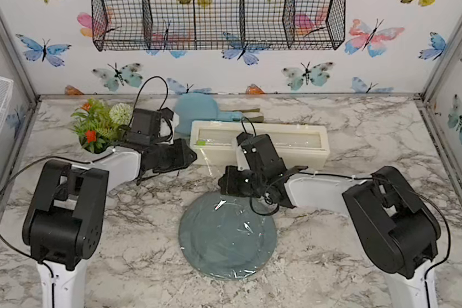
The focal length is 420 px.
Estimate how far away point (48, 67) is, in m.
1.179
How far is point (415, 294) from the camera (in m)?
0.591
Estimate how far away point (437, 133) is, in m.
1.211
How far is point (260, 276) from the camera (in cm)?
89.0
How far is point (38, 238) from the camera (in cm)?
56.6
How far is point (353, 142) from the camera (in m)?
1.136
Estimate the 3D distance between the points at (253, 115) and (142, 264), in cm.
51.3
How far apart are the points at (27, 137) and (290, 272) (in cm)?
80.1
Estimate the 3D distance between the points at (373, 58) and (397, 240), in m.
0.735
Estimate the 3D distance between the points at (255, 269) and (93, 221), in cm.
44.8
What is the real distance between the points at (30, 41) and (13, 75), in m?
0.118
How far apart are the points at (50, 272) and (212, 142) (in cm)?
53.6
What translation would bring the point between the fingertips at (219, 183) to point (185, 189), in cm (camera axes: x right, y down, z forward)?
-8.2, 1.7, 0.7
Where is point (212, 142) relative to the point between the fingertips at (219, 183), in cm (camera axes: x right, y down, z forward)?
-1.6, -10.1, 0.9
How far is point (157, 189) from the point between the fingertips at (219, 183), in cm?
15.3
